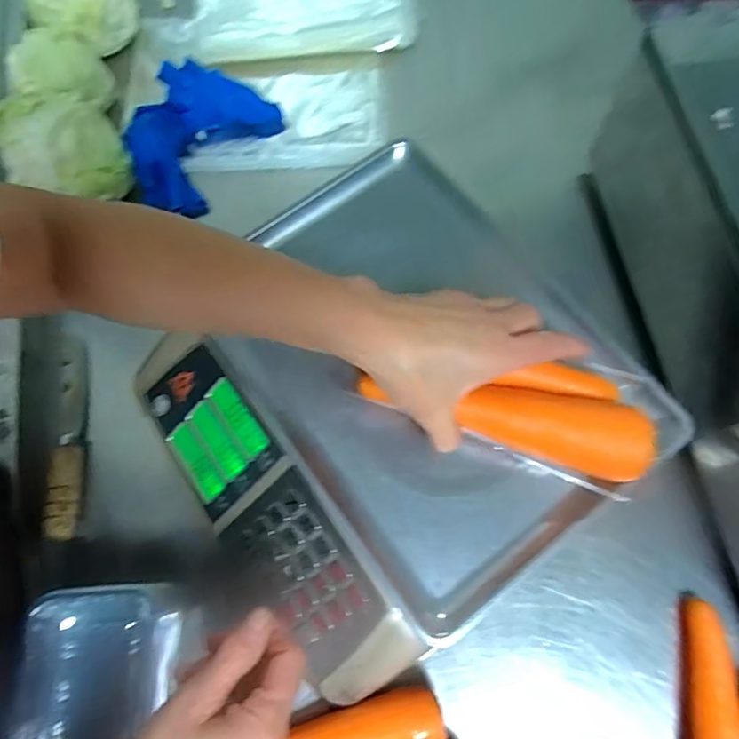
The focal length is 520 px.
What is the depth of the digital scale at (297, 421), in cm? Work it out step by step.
Edge pixels: (260, 229), (502, 591)
Real size ≈ 35.7 cm
Size in the image = √((502 - 260)² + (591 - 229)²) = 435 px
Distance = focal length · real size / size in the image = 520 · 35.7 / 435 = 42.7 cm
